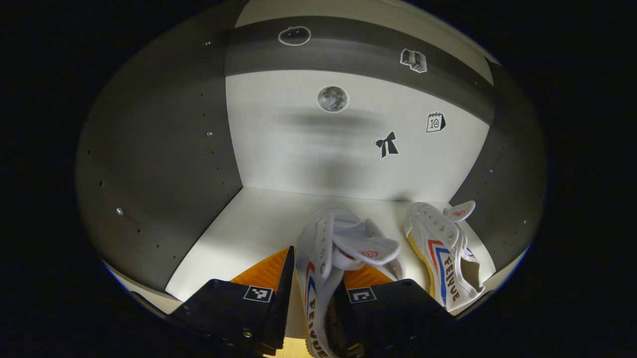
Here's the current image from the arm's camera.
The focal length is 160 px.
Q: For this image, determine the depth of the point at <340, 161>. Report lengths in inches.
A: Maybe 9.6 in.
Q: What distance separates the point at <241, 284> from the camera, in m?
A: Around 0.070 m.
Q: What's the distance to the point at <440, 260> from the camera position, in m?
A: 0.109 m from the camera.
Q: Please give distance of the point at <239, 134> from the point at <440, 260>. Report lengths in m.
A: My estimate is 0.329 m.
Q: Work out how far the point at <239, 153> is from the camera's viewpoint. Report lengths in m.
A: Looks like 0.247 m.
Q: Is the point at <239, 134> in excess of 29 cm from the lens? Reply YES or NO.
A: NO
